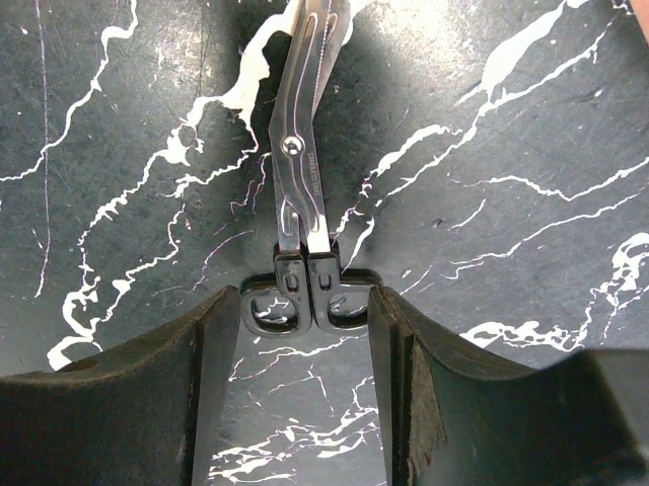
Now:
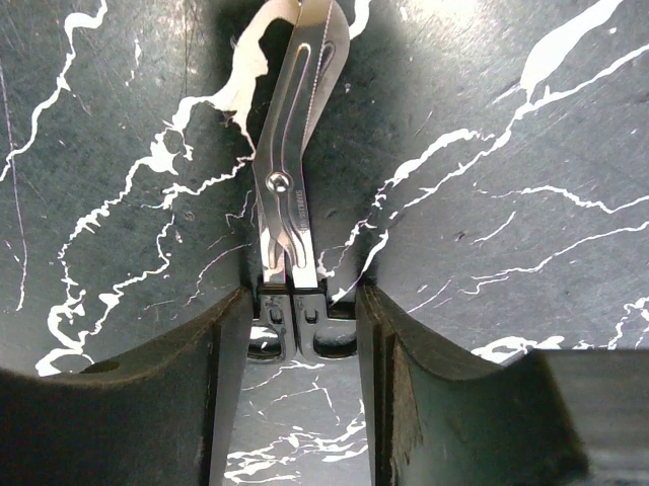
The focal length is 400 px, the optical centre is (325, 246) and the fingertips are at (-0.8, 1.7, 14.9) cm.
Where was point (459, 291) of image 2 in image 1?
[440, 276]
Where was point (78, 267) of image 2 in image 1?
[95, 254]
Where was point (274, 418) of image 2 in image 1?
[271, 410]
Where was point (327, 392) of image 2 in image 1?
[321, 381]
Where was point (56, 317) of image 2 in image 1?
[71, 304]
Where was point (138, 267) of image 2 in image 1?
[149, 254]
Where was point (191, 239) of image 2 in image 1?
[198, 226]
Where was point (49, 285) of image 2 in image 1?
[67, 271]
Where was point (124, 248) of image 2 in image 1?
[138, 235]
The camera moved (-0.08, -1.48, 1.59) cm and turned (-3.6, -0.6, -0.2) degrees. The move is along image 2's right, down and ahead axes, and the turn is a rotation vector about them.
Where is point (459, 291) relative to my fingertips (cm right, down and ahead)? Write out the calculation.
In image 1: (440, 276)
Lens distortion: small
With the camera's turn undone = (440, 276) rotated by (3.6, 0.6, 0.2) degrees = (444, 251)
Shift in y = 251 - 291 = -40 px
Pixels from centre = 251 - 246 = 5 px
Depth = (focal length * move down - pixels from centre * move ahead) / shift = (400 * (-1.48) - 5 * 1.59) / (-40) = (-592 - 7.95) / (-40) = -599.95 / (-40) = 15.0 cm
Right of the camera = (x - centre x) * depth / focal length = (459 - 325) * 15.0 / 400 = 5.0 cm
Down from the camera = (y - centre y) * depth / focal length = (291 - 246) * 15.0 / 400 = 1.7 cm
From the fingertips = (right, down, depth) - fingertips = (5.0, 1.7, 15.0) - (-0.8, 1.7, 14.9) = (5.8, 0.0, 0.1) cm
If I closed now, would that point be between the fingertips? no
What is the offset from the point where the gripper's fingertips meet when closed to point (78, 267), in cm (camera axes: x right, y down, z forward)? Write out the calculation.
In image 1: (95, 254)
Lens distortion: small
With the camera's turn undone = (95, 254) rotated by (3.6, 0.6, 0.2) degrees = (100, 228)
Shift in y = 228 - 267 = -39 px
Pixels from centre = 228 - 246 = -18 px
Depth = (focal length * move down - pixels from centre * move ahead) / shift = (400 * (-1.48) - (-18) * 1.59) / (-39) = (-592 - (-28.62)) / (-39) = -563.38 / (-39) = 14.4 cm
Right of the camera = (x - centre x) * depth / focal length = (78 - 325) * 14.4 / 400 = -8.9 cm
Down from the camera = (y - centre y) * depth / focal length = (267 - 246) * 14.4 / 400 = 0.8 cm
From the fingertips = (right, down, depth) - fingertips = (-8.9, 0.8, 14.4) - (-0.8, 1.7, 14.9) = (-8.1, -0.9, -0.5) cm
If I closed now, would that point be between the fingertips? no
